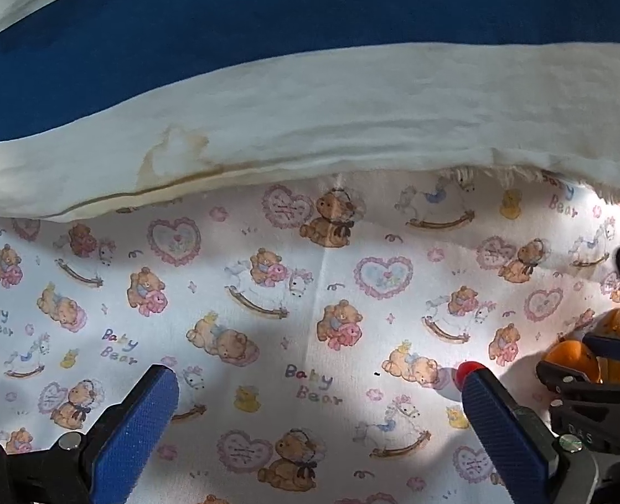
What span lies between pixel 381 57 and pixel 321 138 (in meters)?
0.04

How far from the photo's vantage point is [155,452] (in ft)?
0.46

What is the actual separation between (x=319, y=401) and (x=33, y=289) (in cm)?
22.8

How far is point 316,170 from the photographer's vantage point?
4.53 inches

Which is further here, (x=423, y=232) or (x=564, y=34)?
(x=423, y=232)

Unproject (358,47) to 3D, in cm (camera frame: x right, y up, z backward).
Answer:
(1.5, 6.8, -9.7)

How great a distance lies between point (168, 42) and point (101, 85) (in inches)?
1.26

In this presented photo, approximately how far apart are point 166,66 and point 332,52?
0.06 metres

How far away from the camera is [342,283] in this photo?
209mm

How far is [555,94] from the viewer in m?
0.08

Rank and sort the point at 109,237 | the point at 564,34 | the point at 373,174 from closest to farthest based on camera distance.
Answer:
the point at 564,34
the point at 373,174
the point at 109,237

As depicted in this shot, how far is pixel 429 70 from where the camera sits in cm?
9.6

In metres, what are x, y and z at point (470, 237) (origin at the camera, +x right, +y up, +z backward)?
(0.095, 0.009, -0.186)

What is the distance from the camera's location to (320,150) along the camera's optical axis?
11.0 centimetres

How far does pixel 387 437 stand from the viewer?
0.551 feet

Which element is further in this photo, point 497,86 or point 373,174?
point 373,174

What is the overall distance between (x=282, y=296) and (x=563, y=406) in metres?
0.18

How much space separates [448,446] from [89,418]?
0.21 m

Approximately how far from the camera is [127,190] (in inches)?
4.46

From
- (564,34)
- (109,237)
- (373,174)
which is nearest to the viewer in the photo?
(564,34)

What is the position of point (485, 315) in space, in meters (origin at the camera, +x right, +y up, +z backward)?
(0.125, -0.044, -0.216)

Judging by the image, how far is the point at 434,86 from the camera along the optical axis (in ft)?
0.32

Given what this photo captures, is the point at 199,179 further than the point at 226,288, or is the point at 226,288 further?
the point at 226,288
